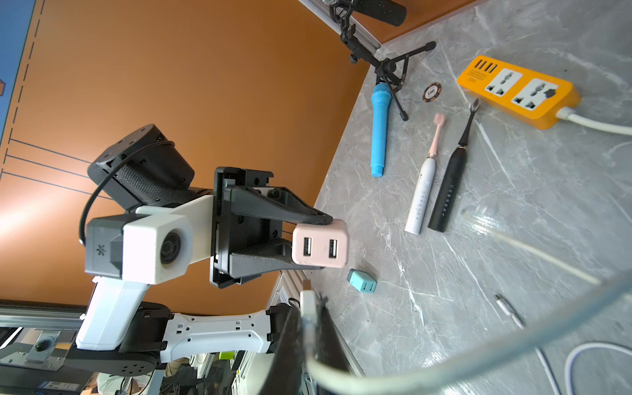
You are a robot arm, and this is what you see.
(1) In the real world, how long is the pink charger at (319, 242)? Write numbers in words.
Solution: four centimetres
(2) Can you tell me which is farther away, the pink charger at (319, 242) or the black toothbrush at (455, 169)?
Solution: the black toothbrush
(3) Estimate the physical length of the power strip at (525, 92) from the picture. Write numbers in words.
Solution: fifteen centimetres
